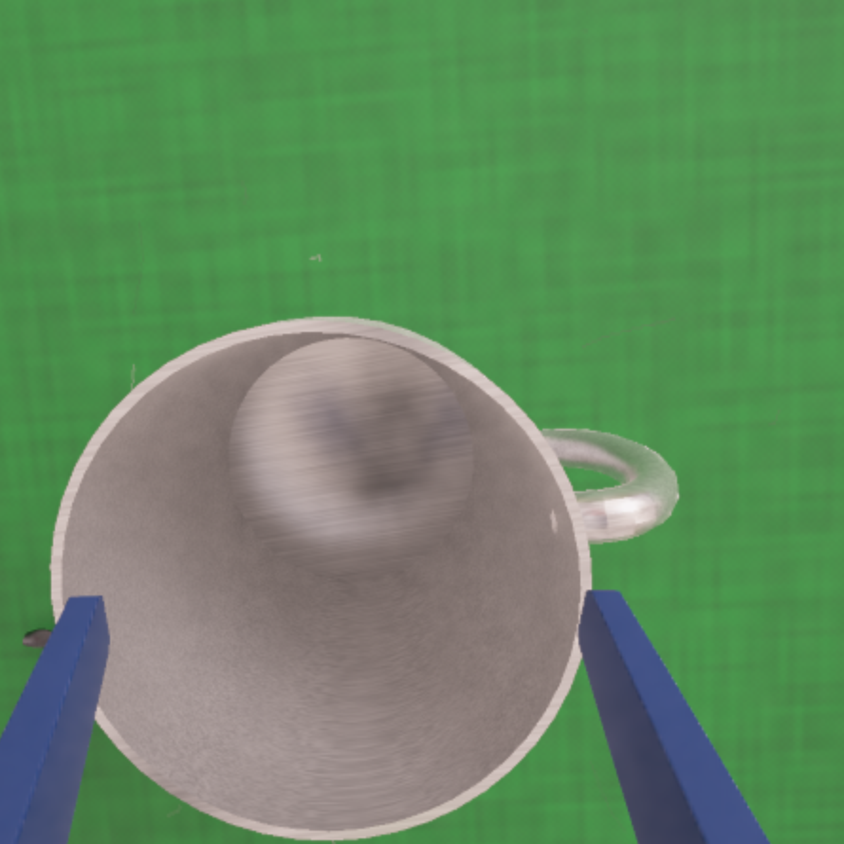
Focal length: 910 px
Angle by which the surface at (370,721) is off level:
88 degrees
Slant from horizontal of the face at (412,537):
0 degrees
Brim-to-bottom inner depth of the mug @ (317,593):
12.0cm
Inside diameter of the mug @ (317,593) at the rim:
8.8cm
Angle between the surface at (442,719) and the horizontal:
89 degrees
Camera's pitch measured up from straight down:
8 degrees
